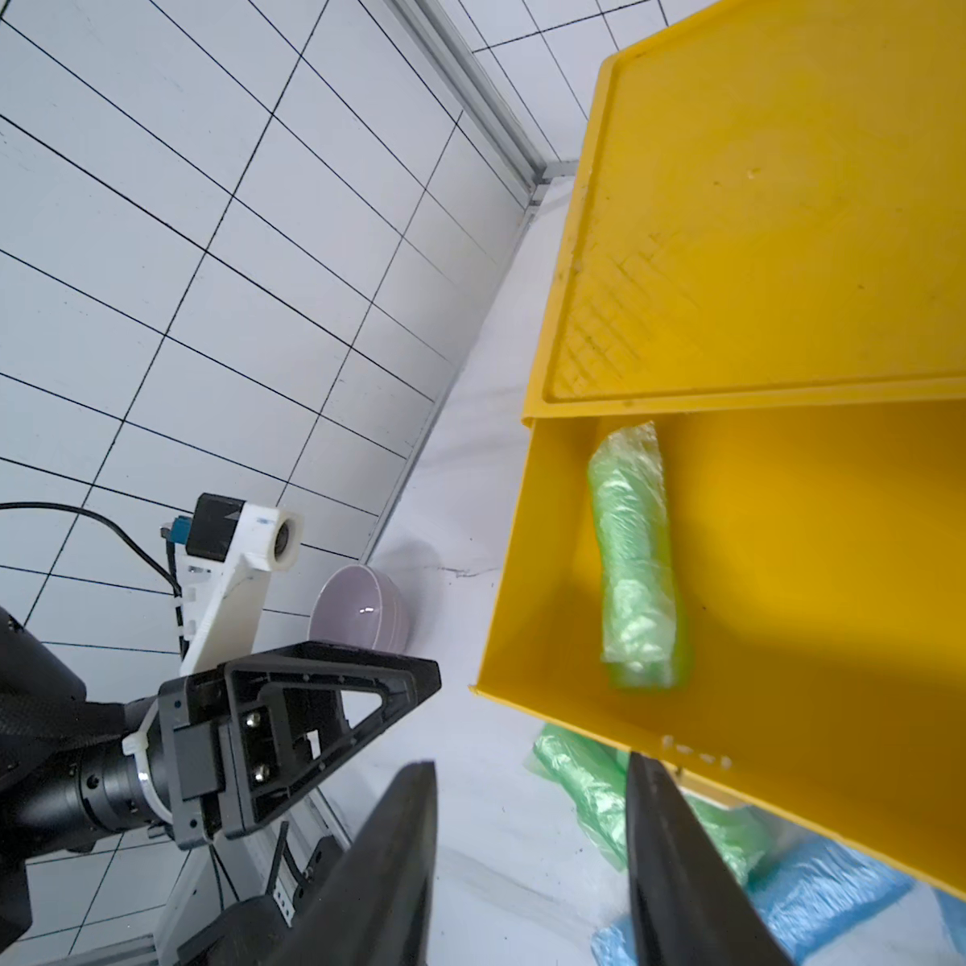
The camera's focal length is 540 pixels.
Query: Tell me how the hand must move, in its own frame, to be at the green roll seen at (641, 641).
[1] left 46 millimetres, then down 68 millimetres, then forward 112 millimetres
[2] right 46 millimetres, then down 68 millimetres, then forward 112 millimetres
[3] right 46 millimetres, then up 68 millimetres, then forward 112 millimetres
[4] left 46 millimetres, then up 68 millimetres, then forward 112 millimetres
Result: 2
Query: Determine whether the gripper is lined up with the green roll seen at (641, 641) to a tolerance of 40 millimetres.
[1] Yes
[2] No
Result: 2
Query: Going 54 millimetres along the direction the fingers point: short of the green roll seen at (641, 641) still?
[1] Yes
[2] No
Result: 1
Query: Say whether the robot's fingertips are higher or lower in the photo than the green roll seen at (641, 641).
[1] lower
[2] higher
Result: 1
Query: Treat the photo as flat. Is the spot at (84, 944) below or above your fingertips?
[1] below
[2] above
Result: 1
